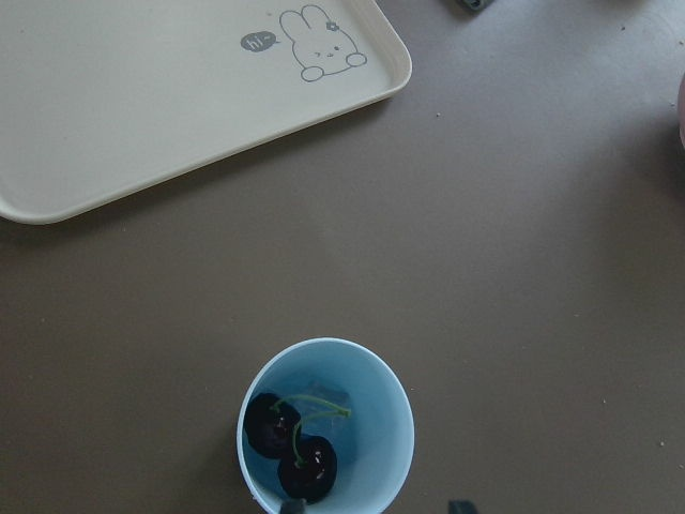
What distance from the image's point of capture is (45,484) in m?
0.238

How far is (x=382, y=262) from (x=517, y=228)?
0.119m

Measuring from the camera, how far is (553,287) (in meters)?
0.374

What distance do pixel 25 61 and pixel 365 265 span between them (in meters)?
0.246

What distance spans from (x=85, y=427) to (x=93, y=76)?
21.2 cm

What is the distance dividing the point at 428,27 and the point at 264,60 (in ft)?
0.507

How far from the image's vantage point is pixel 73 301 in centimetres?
26.9

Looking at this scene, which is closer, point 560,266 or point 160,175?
point 160,175

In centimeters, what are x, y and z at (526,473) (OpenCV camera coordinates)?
(11.7, 13.7, 31.7)

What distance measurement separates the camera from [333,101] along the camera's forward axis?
366 millimetres

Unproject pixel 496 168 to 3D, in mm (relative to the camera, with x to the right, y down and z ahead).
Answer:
(121, -72, 395)

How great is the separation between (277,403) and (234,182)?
5.64 inches

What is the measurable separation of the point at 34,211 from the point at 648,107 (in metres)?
0.526

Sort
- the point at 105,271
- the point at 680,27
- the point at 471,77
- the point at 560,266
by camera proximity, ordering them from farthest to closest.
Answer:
the point at 680,27 > the point at 471,77 > the point at 560,266 > the point at 105,271

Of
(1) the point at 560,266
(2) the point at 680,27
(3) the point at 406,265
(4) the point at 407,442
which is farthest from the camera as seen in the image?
(2) the point at 680,27

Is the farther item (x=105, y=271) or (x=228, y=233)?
(x=228, y=233)

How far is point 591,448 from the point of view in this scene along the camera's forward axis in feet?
1.110

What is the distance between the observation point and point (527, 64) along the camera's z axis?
17.63 inches

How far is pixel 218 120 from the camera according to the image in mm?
331

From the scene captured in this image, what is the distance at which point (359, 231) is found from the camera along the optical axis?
1.108 feet

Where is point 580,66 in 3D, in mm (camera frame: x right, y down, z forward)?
(225, -183, 470)

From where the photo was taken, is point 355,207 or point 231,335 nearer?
point 231,335

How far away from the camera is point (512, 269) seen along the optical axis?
1.205ft
